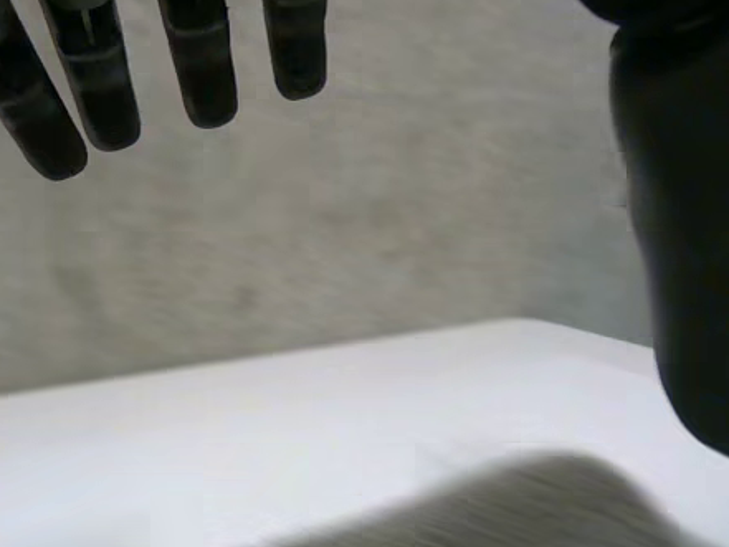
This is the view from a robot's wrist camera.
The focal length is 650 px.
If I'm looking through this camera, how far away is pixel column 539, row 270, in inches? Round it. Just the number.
39
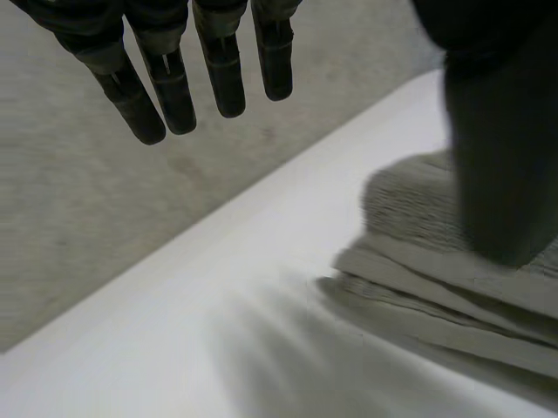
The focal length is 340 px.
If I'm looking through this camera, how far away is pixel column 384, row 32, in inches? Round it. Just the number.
32
